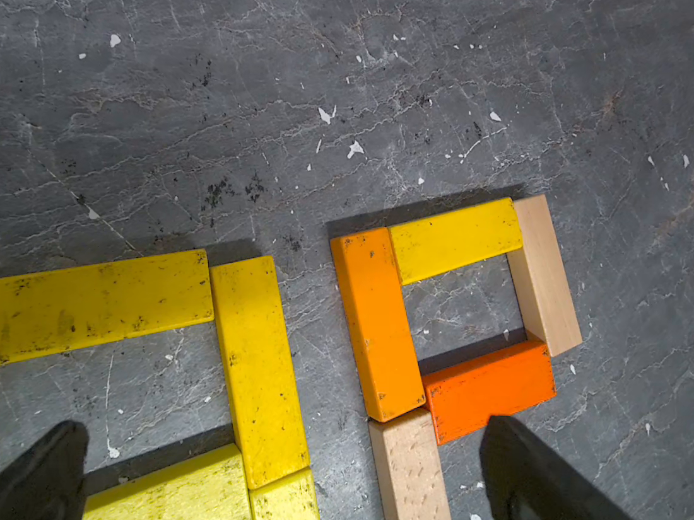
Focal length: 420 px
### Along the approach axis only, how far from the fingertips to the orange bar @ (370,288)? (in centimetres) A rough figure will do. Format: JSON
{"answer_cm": 11}

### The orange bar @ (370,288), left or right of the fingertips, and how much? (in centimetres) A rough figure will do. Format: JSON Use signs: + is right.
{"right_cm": 4}

